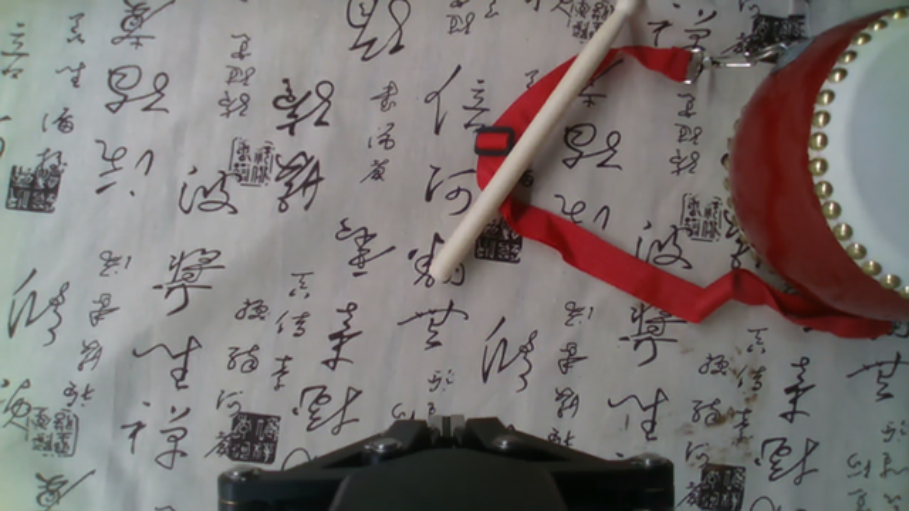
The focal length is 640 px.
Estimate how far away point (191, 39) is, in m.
0.429
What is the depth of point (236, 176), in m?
0.423
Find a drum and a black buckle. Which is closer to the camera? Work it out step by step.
Drum: at (815, 162), depth ≈ 33.4 cm
Black buckle: at (485, 129), depth ≈ 43.0 cm
Comparison: 33.4 < 43.0
Answer: drum
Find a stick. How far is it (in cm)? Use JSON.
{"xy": [591, 56], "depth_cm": 41.4}
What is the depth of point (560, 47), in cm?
44.2
